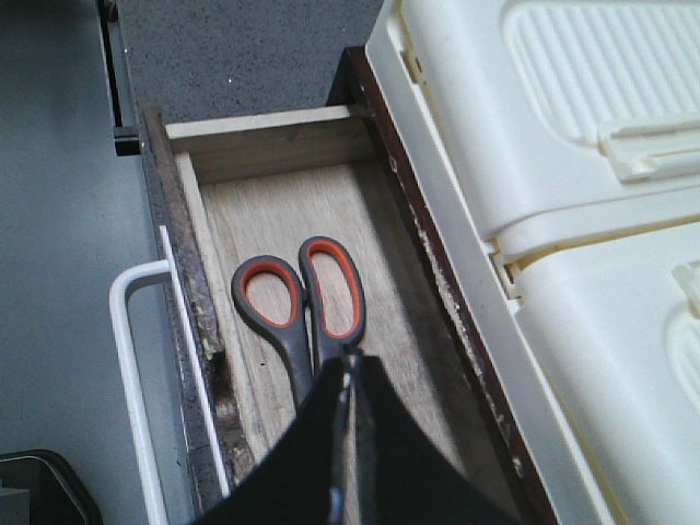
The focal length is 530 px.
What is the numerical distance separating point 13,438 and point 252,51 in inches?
38.81

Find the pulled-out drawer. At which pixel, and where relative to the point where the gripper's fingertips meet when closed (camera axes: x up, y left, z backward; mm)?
(187, 284), offset (17, 74, -119)

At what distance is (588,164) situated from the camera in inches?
8.84

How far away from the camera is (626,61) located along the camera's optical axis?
25.5 centimetres

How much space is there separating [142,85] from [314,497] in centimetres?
52.3

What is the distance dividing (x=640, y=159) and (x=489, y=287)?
8.5cm

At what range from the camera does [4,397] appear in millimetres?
1131

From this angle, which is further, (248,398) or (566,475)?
(248,398)

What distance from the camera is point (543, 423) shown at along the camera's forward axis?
199mm

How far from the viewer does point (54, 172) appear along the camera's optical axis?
1413 mm

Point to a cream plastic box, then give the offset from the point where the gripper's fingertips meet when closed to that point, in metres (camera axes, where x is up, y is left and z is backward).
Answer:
(548, 164), offset (0.067, -0.078, -0.100)

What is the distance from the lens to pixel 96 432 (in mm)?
1143

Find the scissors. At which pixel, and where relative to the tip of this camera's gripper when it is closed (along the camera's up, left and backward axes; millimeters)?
[302, 308], offset (-1, 30, -188)

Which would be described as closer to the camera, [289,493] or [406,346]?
[289,493]

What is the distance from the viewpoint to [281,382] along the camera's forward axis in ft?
0.96

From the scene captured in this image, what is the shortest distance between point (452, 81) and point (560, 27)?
72mm

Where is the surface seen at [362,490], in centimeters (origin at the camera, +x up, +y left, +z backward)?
(-3.3, -0.1, -7.5)

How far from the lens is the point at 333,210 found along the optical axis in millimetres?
350

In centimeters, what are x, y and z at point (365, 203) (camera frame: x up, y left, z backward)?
(3.2, -0.8, -35.8)

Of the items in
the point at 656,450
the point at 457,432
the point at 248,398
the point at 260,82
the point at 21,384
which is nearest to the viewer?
the point at 656,450
